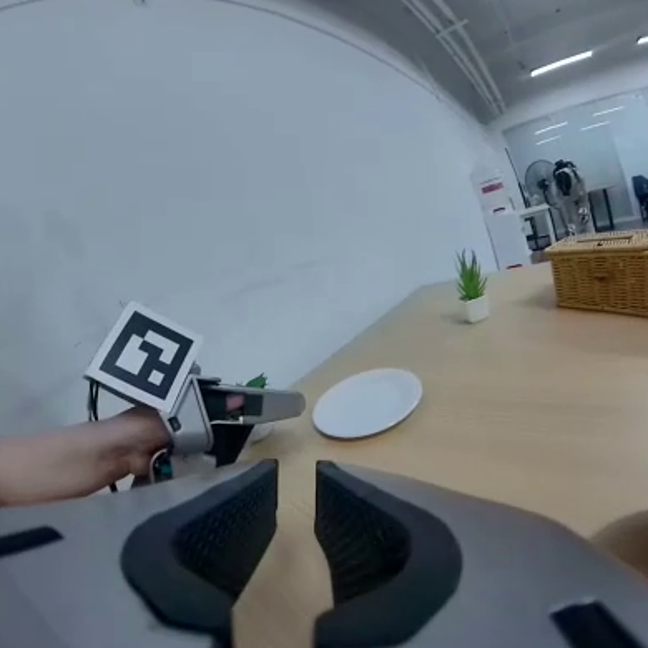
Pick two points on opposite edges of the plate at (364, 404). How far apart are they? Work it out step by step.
Real span: about 15.1 cm
Edges: (313, 421), (420, 385)
Span in pixels = sqrt((420 - 313)^2 + (421 - 385)^2) = 113 px
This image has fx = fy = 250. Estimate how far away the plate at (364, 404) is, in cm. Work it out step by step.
Distance from the camera = focal length * real span / span in pixels = 250 * 15.1 / 113 = 33.4 cm
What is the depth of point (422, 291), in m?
0.789
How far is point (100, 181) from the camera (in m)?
0.353
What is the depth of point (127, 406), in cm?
37.8
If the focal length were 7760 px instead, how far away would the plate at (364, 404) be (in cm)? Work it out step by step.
Distance from the camera = focal length * real span / span in pixels = 7760 * 15.1 / 113 = 1037.0 cm
